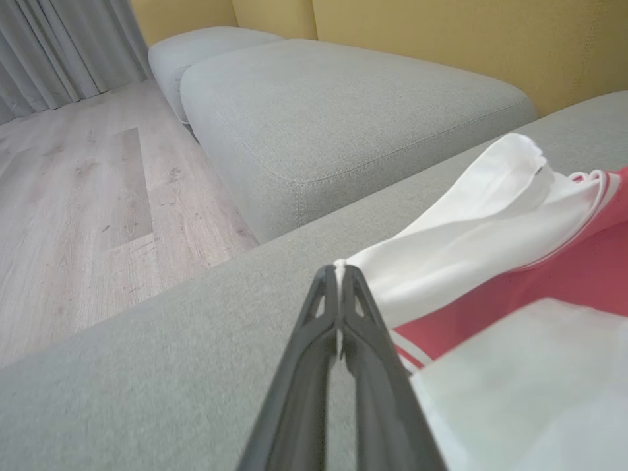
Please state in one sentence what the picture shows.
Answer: The picture shows a gripper holding part of a red and white piece of fabric on a grey upholstered surface, with a pale wood-look floor beyond.
Need depth of the point at column 476, row 229 from the camera. Use millimeters. No need to be exact. Just the number.
Answer: 135
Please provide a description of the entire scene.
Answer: A dark gripper is closed on the white part of a red and white fabric item that lies on a grey upholstered seat. Further grey cushions stand behind it, with yellow upholstery along the upper edge. To the left there are a pale wood-look floor and a grey curtain.
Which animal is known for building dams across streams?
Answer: The beaver is known for building dams across streams.
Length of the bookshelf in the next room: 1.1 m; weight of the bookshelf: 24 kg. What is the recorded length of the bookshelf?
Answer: The recorded length of the bookshelf is 1.1 m.
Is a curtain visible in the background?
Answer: Yes, a grey curtain is visible in the background.
